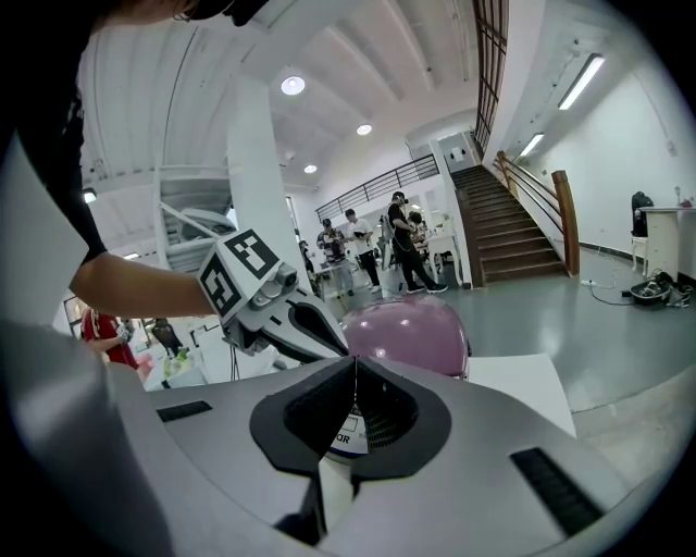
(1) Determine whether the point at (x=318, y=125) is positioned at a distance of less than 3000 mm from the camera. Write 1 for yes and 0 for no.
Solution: 0
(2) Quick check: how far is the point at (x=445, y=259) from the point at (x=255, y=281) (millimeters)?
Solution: 3847
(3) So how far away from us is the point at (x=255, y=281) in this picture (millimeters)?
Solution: 139
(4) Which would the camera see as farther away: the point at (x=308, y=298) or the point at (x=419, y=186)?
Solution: point at (x=419, y=186)
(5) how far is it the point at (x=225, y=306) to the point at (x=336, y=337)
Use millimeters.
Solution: 125
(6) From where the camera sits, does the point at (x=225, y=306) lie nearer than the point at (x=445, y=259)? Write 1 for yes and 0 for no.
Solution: 1
